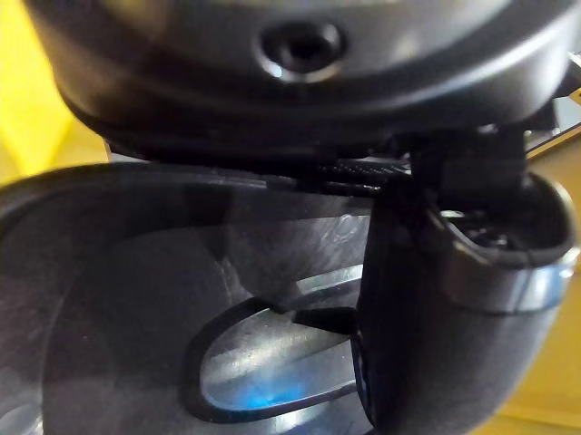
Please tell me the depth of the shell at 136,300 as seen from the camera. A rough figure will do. About 70 mm.
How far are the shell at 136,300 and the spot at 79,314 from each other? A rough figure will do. About 12 mm.
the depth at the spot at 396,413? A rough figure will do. About 70 mm.
